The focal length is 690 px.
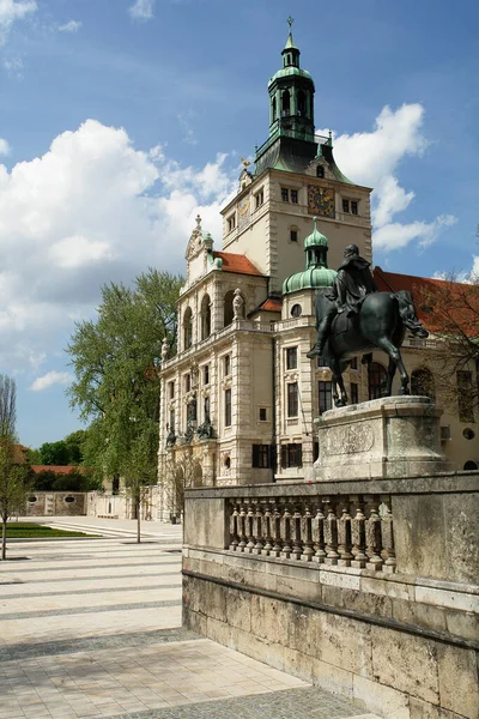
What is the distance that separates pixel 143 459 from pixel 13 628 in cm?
3991

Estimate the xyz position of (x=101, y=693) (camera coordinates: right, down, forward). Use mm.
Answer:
(-1489, 3590, 7387)

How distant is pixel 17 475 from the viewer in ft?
86.4

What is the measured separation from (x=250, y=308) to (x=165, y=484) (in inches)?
583

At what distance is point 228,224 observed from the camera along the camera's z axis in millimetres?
61938

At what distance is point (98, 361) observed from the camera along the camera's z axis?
64.1 metres

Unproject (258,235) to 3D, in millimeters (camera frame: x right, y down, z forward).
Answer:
(1486, -9922, 54938)

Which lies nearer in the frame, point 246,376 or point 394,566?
point 394,566

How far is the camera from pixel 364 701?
21.6 ft

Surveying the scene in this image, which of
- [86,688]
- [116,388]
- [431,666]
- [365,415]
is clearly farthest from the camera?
[116,388]

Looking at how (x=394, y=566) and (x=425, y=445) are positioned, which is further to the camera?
(x=425, y=445)

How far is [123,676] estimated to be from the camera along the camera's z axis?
8.05 m

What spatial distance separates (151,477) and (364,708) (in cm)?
3674

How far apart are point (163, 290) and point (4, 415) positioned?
2489 centimetres

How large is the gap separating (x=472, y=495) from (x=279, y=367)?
42522mm

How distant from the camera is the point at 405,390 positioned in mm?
9625

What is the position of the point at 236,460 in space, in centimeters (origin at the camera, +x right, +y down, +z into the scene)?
(-20, 683, 4634)

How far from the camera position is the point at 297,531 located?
320 inches

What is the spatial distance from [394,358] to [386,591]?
3684 mm

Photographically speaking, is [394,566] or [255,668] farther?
[255,668]

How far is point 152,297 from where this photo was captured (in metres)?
66.3

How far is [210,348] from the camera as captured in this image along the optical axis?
52094 millimetres

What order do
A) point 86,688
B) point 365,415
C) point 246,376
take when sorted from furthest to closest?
point 246,376 > point 365,415 > point 86,688
